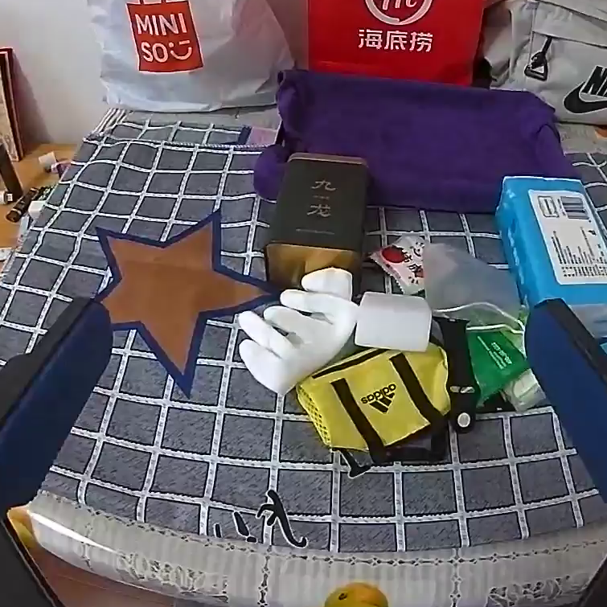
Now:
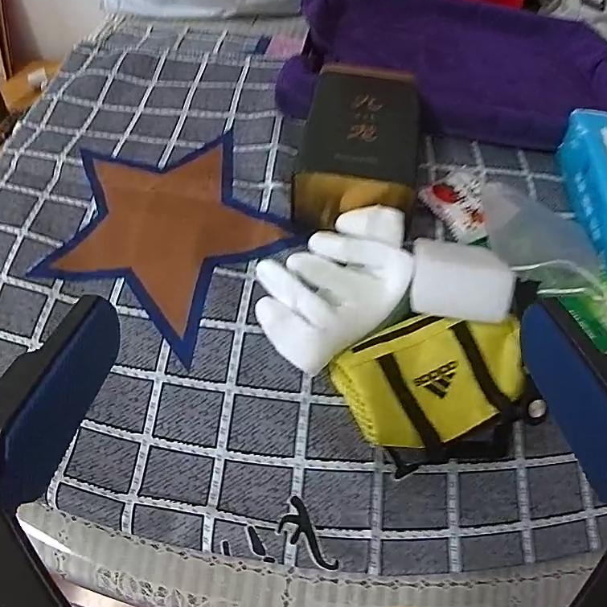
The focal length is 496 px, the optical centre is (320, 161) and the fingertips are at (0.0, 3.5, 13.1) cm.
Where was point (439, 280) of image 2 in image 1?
[378, 322]
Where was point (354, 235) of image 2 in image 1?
[314, 291]
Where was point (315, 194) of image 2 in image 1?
[286, 260]
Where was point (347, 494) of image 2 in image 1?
[312, 488]
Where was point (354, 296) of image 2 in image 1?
[313, 336]
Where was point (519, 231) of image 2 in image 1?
[454, 282]
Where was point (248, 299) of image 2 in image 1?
[234, 343]
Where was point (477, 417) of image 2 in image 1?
[413, 427]
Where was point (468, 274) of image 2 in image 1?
[400, 316]
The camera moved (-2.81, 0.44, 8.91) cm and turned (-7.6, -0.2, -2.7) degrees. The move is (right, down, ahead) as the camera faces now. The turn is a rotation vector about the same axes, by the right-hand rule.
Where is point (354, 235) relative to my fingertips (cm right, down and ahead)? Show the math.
Same point in image 1: (314, 291)
Lens distortion: small
With the camera's turn undone = (314, 291) rotated by (7.6, 0.2, 2.7) degrees = (311, 222)
Parallax in x = 311 − 354 = -43 px
Pixels from centre = 311 − 320 = -9 px
Depth = (focal length × move right − pixels from centre × move ahead) ÷ parallax = (496 × (-2.81) − (-9) × 8.91) ÷ (-43) = (-1393.76 − (-80.19)) ÷ (-43) = -1313.57 ÷ (-43) = 30.5 cm
Right of the camera = (x − centre x) × depth ÷ focal length = (354 − 320) × 30.5 ÷ 496 = 2.1 cm
Down from the camera = (y − centre y) × depth ÷ focal length = (235 − 161) × 30.5 ÷ 496 = 4.6 cm
Offset = (right, down, depth) − fingertips = (2.1, 4.6, 30.5) − (0.0, 3.5, 13.1) = (2.1, 1.1, 17.4) cm
Between the fingers? no
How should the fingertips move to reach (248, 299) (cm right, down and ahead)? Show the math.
Same point in image 1: (234, 343)
Lens distortion: too large to triangulate
Depth by eye ≈ 30.0 cm
Right of the camera ≈ -4.5 cm
Down from the camera ≈ 8.6 cm
Offset = (right, down, depth) − fingertips = (-4.5, 8.6, 30.0) − (0.0, 3.5, 13.1) = (-4.5, 5.1, 16.9) cm
Between the fingers? no
